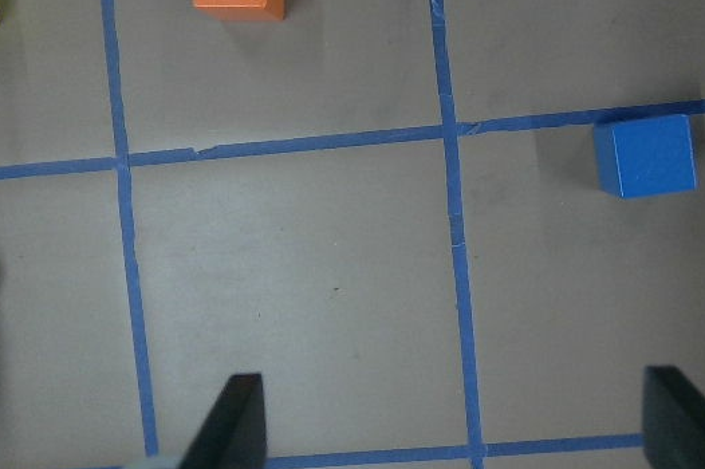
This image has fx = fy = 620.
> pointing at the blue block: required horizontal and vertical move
Right by 143 millimeters, up by 31 millimeters.
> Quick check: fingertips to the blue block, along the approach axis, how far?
245 millimeters.
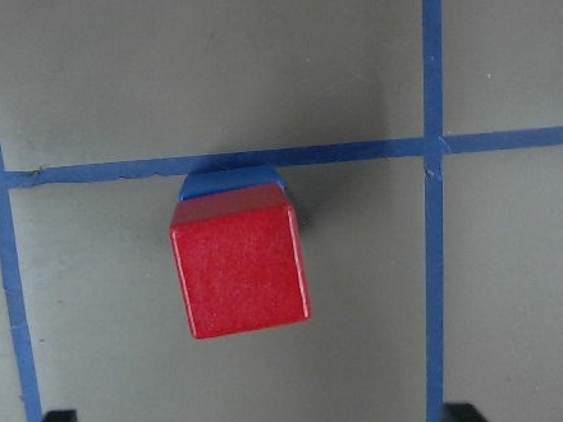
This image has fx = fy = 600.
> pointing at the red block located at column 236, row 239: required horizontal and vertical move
Left by 2 millimeters, up by 36 millimeters.
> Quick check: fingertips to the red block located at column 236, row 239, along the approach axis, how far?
76 millimeters.
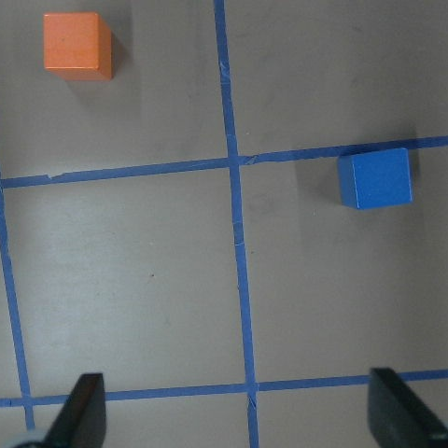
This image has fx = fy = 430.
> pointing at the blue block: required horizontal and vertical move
Right by 140 millimeters, up by 72 millimeters.
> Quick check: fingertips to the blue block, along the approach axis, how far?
233 millimeters.
